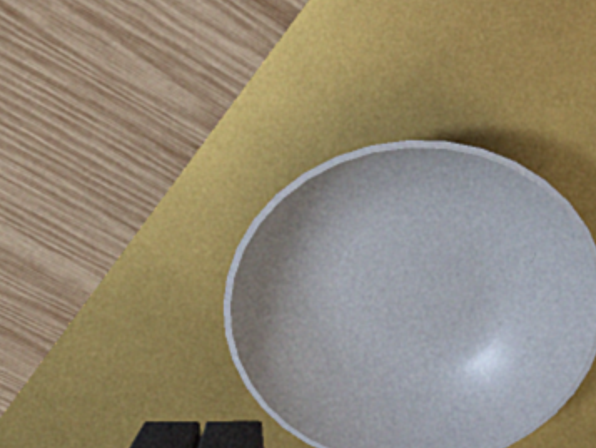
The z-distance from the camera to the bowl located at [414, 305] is 14.6 inches.
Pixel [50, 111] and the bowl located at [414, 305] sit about 7.6 inches from each other.
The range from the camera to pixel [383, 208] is 13.8 inches.
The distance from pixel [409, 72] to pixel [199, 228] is 4.9 inches.
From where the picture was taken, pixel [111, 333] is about 15.6 inches away.
